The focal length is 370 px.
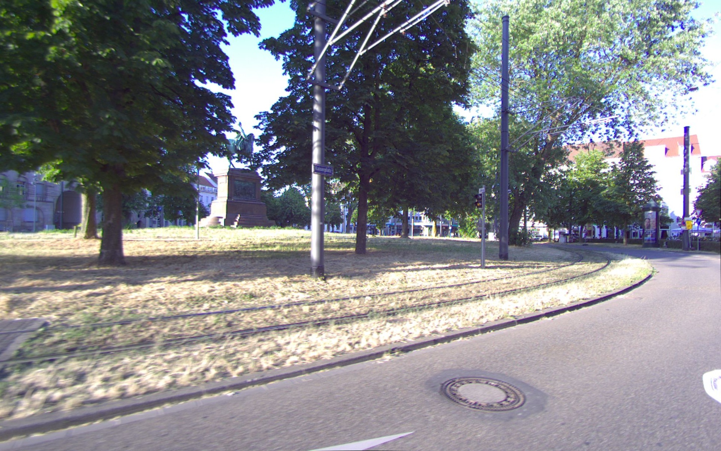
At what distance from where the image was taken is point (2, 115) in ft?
26.3

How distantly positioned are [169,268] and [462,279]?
28.0ft

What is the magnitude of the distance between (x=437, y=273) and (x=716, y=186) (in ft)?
158

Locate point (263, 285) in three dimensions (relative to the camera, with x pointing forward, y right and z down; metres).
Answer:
(8.61, -2.34, 1.29)

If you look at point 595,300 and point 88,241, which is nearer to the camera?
point 595,300

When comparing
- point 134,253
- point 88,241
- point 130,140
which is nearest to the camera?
point 130,140

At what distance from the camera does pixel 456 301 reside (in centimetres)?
791

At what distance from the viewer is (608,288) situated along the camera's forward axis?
9849 millimetres

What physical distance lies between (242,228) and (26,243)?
18.1m

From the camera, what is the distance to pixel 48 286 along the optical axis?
745 cm

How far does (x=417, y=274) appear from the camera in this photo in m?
11.4

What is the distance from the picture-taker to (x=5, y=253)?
11272 millimetres

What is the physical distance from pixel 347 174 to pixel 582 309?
27.3 feet

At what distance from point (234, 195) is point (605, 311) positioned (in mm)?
35318

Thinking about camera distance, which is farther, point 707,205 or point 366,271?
point 707,205

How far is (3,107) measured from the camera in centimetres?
837

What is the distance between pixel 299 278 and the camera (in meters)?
9.72

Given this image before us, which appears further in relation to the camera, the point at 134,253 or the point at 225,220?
the point at 225,220

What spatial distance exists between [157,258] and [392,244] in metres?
12.7

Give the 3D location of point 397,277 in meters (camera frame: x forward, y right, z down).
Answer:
(10.85, 0.99, 1.38)

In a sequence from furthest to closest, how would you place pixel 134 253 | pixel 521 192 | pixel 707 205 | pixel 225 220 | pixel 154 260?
pixel 707 205, pixel 225 220, pixel 521 192, pixel 134 253, pixel 154 260

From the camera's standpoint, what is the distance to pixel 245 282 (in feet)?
28.8

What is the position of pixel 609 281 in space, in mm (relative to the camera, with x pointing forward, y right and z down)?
(11319, 7535, 1557)
